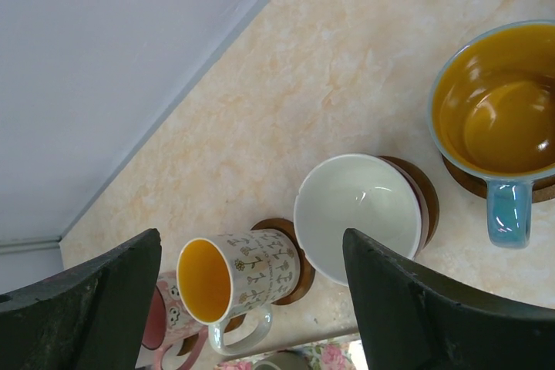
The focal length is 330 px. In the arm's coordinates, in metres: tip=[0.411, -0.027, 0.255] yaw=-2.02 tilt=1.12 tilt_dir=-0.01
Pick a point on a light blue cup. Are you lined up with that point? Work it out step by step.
Light blue cup: at (538, 48)
Going straight down, the gripper lands at: (414, 224)
Offset right in the picture: about 0.102 m
Offset up in the picture: about 0.107 m
Picture right, in the arm's axes = (cos(yaw), sin(yaw)) = (cos(-2.02), sin(-2.02)) = (-0.434, -0.901)
Picture up, in the arm's axes = (-sin(yaw), cos(yaw)) = (0.901, -0.434)
Move = offset right * picture right + offset up * picture up = 0.102 * (-0.434, -0.901) + 0.107 * (0.901, -0.434) = (0.052, -0.138) m
New position = tip + move = (0.411, -0.027) + (0.052, -0.138) = (0.463, -0.165) m
Distance to move = sqrt(0.052^2 + (-0.138)^2) = 0.147 m
Lined up (within 0.02 m)? 0.147 >= 0.02, so no
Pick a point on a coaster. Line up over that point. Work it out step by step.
Coaster: at (277, 223)
Going straight down, the gripper lands at: (414, 224)
Offset right in the picture: about -0.164 m
Offset up in the picture: about -0.003 m
Picture right, in the arm's axes = (cos(yaw), sin(yaw)) = (cos(-2.02), sin(-2.02)) = (-0.434, -0.901)
Picture up, in the arm's axes = (-sin(yaw), cos(yaw)) = (0.901, -0.434)
Move = offset right * picture right + offset up * picture up = -0.164 * (-0.434, -0.901) + (-0.003) * (0.901, -0.434) = (0.068, 0.149) m
New position = tip + move = (0.411, -0.027) + (0.068, 0.149) = (0.479, 0.122) m
Distance to move = sqrt(0.068^2 + 0.149^2) = 0.164 m
Lined up already (within 0.02 m)? 0.164 >= 0.02, so no
